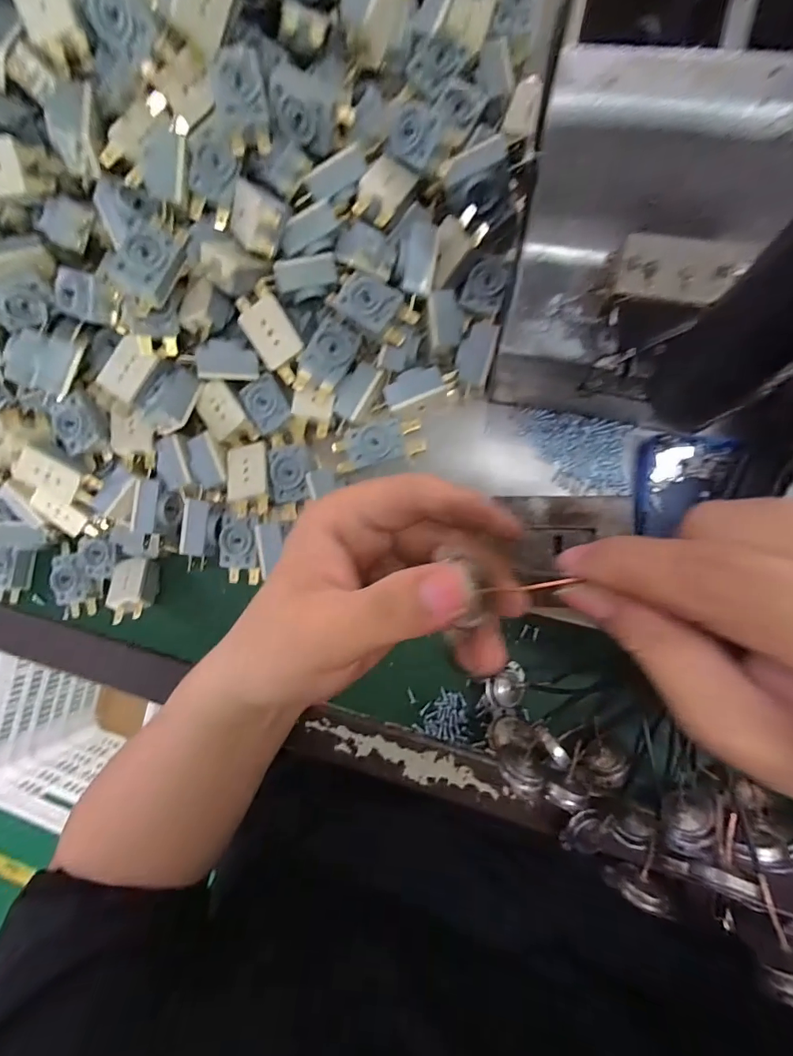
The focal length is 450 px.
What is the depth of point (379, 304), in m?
0.265
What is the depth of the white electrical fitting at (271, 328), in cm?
28.5
